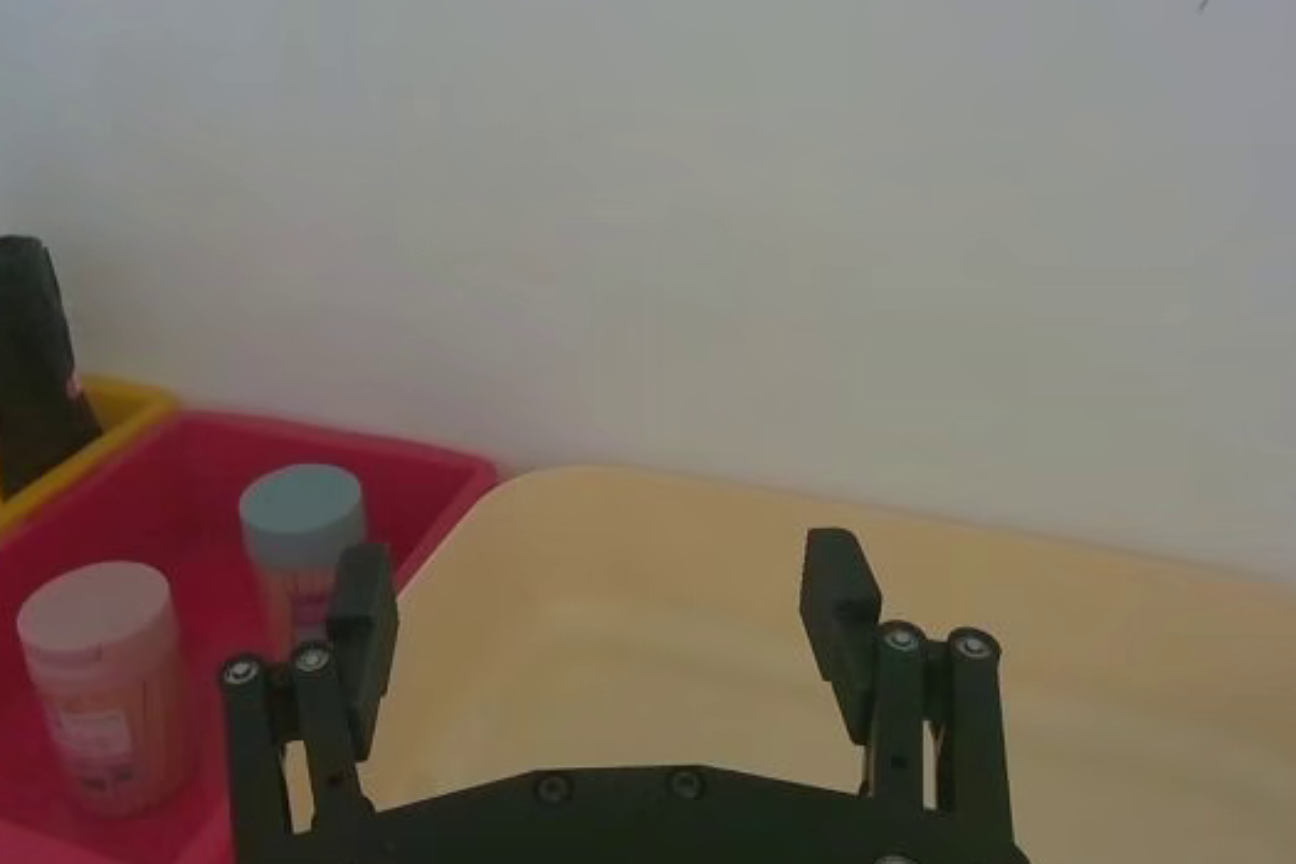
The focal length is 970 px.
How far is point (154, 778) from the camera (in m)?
0.35
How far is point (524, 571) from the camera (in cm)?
42.8
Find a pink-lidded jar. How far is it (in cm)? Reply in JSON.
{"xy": [97, 630], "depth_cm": 32.4}
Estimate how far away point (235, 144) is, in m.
0.44
